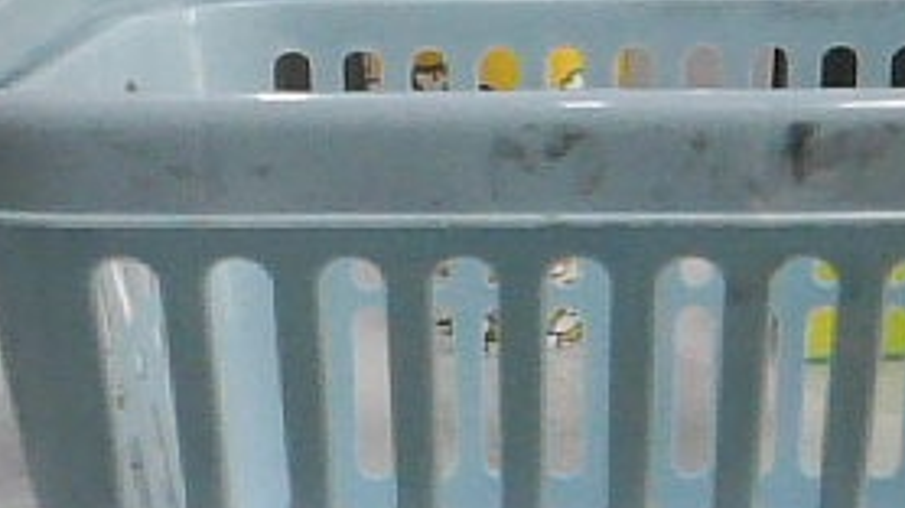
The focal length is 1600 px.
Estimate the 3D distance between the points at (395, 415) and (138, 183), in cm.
6.3
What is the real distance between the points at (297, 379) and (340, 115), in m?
0.055
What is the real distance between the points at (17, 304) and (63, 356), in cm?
1.2
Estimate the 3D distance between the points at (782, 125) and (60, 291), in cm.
12.6
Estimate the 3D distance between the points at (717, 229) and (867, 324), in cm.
3.1
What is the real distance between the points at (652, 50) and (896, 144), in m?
0.219
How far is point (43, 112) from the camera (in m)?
0.240
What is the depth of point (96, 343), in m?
0.277
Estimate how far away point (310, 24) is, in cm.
44.4
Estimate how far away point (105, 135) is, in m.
0.240
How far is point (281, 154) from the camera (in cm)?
24.1
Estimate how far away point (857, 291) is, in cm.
26.8
